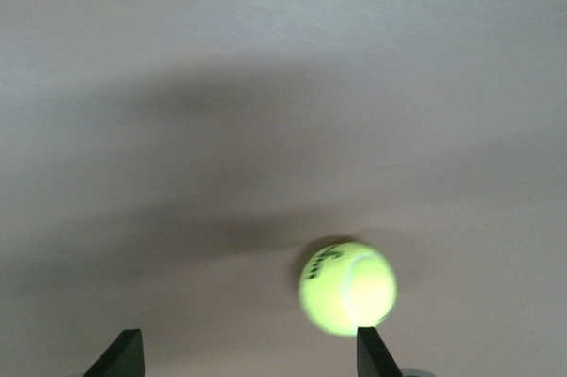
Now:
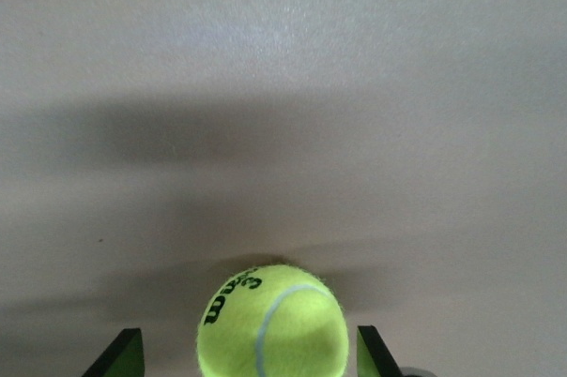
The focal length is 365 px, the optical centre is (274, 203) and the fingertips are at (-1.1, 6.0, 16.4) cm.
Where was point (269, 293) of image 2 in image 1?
[346, 260]
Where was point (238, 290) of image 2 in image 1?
[326, 259]
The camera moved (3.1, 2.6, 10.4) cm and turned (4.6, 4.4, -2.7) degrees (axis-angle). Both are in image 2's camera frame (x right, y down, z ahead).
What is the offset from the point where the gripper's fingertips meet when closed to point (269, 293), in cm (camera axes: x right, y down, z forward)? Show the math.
Match in image 1: (346, 260)
Lens distortion: small
Corrected for the turn = (346, 260) rotated by (-4.6, -4.4, 2.7) degrees = (315, 292)
Disparity in x = 315 - 269 = 46 px
Pixels from centre = 315 - 274 = 41 px
Depth = (focal length × move right - pixels from centre × move ahead) / disparity = (365 × 3.1 - 41 × 10.4) / 46 = (1131.5 - 426.4) / 46 = 705.1 / 46 = 15.3 cm
Right of the camera = (x - centre x) × depth / focal length = (269 - 274) × 15.3 / 365 = -0.2 cm
Down from the camera = (y - centre y) × depth / focal length = (293 - 203) × 15.3 / 365 = 3.8 cm
Offset = (right, down, depth) - fingertips = (-0.2, 3.8, 15.3) - (-1.1, 6.0, 16.4) = (0.9, -2.2, -1.1) cm
Between the fingers? no
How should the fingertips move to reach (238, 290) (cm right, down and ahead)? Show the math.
Match in image 1: (326, 259)
Lens distortion: small
Corrected for the turn = (326, 259) rotated by (-4.6, -4.4, 2.7) degrees = (295, 291)
Disparity in x = 295 - 238 = 57 px
Pixels from centre = 295 - 274 = 21 px
Depth = (focal length × move right - pixels from centre × move ahead) / disparity = (365 × 3.1 - 21 × 10.4) / 57 = (1131.5 - 218.4) / 57 = 913.1 / 57 = 16.0 cm
Right of the camera = (x - centre x) × depth / focal length = (238 - 274) × 16.0 / 365 = -1.6 cm
Down from the camera = (y - centre y) × depth / focal length = (290 - 203) × 16.0 / 365 = 3.8 cm
Offset = (right, down, depth) - fingertips = (-1.6, 3.8, 16.0) - (-1.1, 6.0, 16.4) = (-0.5, -2.2, -0.4) cm
Between the fingers? no
